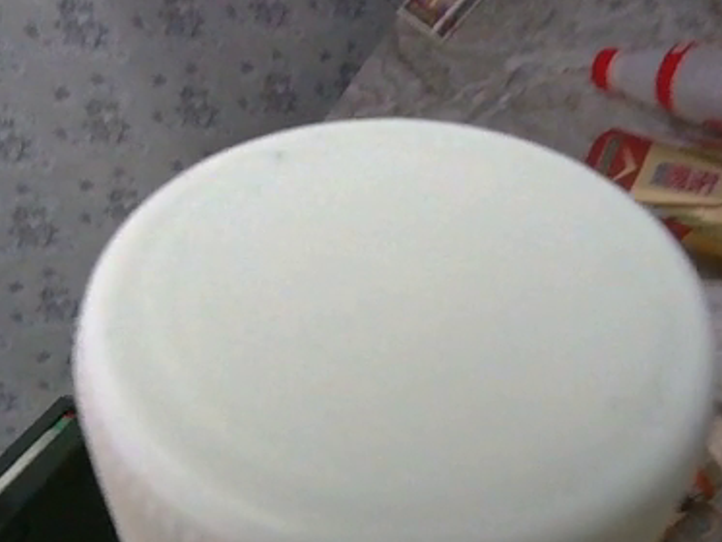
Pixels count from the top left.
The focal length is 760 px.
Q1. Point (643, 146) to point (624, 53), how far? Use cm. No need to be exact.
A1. 11

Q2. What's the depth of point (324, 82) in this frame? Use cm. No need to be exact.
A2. 78

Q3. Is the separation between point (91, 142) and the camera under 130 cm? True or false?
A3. True

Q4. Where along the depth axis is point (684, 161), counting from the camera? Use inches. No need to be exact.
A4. 17

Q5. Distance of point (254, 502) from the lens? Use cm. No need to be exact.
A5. 5

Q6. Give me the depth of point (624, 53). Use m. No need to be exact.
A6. 0.53

